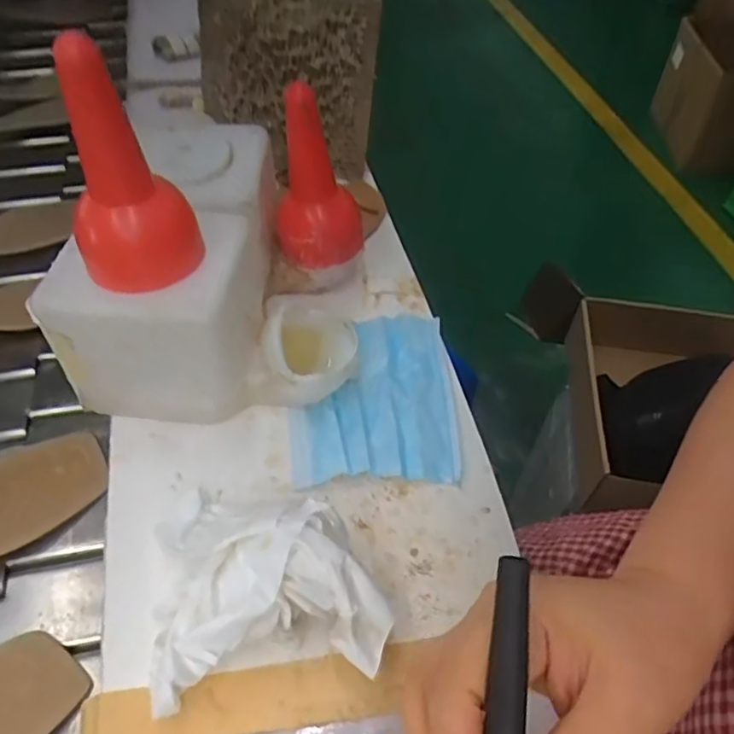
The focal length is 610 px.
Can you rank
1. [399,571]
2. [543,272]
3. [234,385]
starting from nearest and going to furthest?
1. [399,571]
2. [234,385]
3. [543,272]

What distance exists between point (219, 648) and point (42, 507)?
21.0 cm

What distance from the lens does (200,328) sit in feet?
1.20

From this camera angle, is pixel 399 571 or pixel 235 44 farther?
pixel 235 44

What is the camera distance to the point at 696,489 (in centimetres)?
30.2

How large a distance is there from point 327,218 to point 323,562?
0.864ft

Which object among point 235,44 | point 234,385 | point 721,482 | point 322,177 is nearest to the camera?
point 721,482

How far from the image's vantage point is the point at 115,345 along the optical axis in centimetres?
38.3

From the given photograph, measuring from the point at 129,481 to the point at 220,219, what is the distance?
0.616 ft

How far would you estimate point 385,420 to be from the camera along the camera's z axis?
1.417ft

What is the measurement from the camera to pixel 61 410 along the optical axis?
502 mm

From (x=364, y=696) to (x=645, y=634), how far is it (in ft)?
0.55

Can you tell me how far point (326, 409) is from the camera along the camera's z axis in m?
0.44

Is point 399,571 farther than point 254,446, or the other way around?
point 254,446

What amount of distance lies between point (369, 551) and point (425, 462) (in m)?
0.07

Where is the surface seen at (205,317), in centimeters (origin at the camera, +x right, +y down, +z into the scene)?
(-9.6, -2.9, 36.3)

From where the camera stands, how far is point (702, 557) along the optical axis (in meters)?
0.27

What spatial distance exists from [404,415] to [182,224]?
19.6 centimetres

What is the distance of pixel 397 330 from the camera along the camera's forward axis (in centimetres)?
48.9

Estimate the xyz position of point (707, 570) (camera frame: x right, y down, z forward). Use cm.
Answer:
(14.7, 8.8, 26.4)

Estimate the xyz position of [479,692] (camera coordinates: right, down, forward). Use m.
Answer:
(0.039, 0.114, 0.214)

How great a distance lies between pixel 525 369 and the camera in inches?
51.65

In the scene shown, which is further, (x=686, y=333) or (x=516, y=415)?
(x=516, y=415)
